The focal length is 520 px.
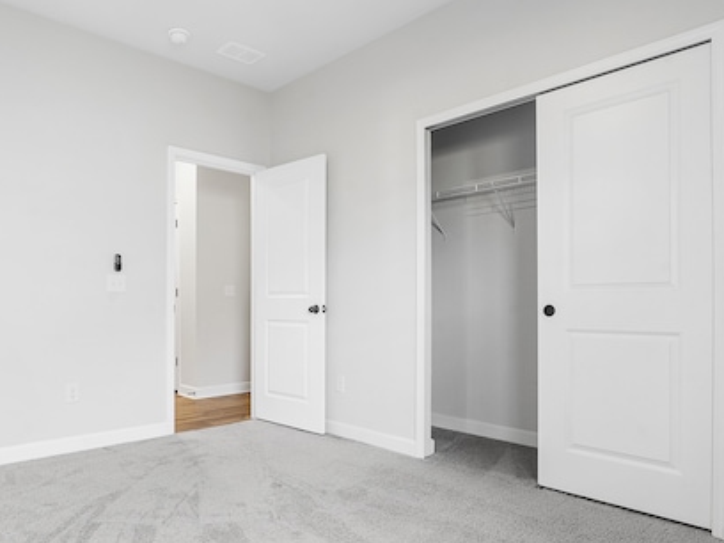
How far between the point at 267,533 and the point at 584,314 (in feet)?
6.08

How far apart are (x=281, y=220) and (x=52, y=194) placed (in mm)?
1658

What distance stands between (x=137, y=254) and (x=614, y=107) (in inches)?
121

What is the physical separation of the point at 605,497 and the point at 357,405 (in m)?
1.69

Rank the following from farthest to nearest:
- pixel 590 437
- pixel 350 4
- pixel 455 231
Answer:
1. pixel 455 231
2. pixel 350 4
3. pixel 590 437

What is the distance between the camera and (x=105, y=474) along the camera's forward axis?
2763 mm

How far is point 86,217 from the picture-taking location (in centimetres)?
342

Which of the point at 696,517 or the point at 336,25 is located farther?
the point at 336,25

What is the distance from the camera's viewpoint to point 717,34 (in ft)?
7.78

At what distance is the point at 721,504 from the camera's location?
2.19m

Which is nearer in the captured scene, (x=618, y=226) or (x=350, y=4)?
(x=618, y=226)

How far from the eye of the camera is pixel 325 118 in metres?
4.13

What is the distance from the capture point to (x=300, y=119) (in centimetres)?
434

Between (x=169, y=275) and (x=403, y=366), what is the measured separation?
6.13ft

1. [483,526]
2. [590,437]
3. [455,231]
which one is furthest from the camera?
[455,231]

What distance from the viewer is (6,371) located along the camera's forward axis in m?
2.99

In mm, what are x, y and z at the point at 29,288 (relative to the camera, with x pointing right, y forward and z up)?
(-2118, 3130, -109)

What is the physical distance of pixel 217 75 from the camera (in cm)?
426

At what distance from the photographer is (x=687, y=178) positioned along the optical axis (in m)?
2.42

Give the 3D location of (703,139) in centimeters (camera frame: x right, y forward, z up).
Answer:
(146, 239, 56)

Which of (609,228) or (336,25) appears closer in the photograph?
(609,228)

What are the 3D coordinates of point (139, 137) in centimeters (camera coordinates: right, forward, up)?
(-163, 374, 97)

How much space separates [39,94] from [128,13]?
0.78 m
